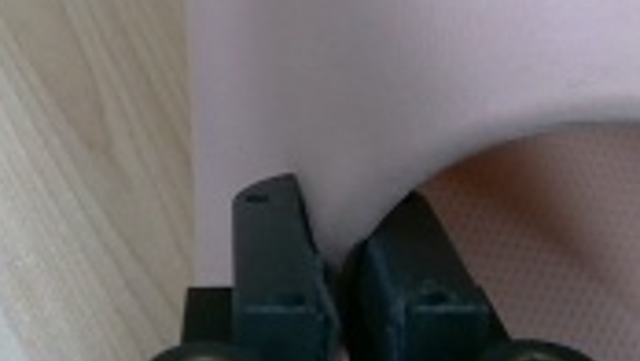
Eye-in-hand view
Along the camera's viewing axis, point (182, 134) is 19.5 centimeters out.
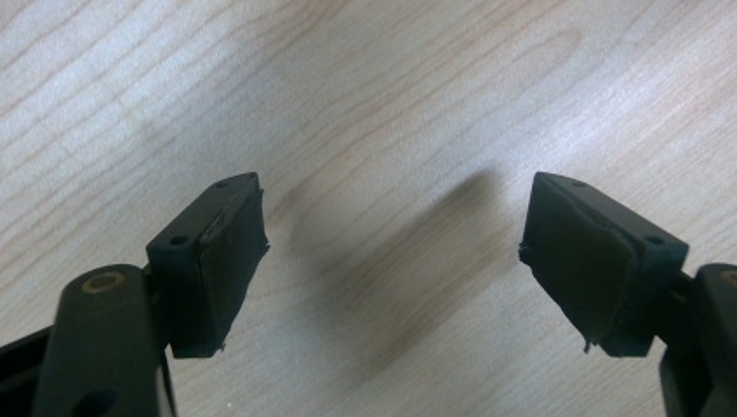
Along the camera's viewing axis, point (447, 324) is 12.2 centimeters out.
